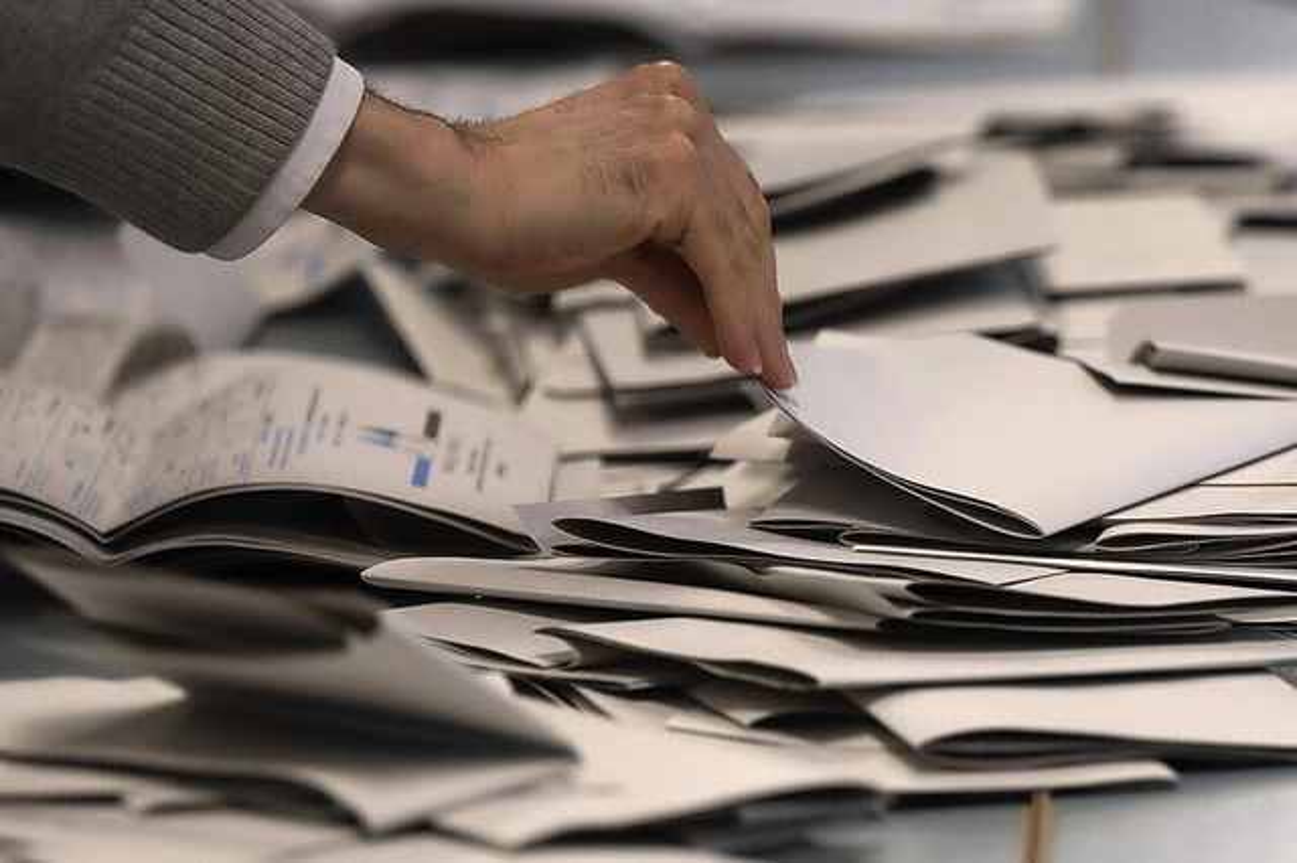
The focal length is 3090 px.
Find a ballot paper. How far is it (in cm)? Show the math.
Position in the image: (604, 590)
Edge pixels: (365, 570), (876, 622)
Size in pixels = sqrt((876 - 365)^2 + (622 - 570)^2) = 514 px
Physical size: about 20.0 cm
Depth = focal length * physical size / size in pixels = 3090 * 20.0 / 514 = 120.2 cm
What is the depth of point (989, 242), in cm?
157.8
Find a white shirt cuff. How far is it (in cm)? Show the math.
Position in the image: (298, 165)
Edge pixels: (232, 260), (361, 75)
Size in pixels = sqrt((361 - 232)^2 + (260 - 75)^2) = 226 px
Physical size: about 8.9 cm
Depth = focal length * physical size / size in pixels = 3090 * 8.9 / 226 = 121.7 cm
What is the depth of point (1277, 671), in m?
1.18
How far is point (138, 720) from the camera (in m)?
1.08
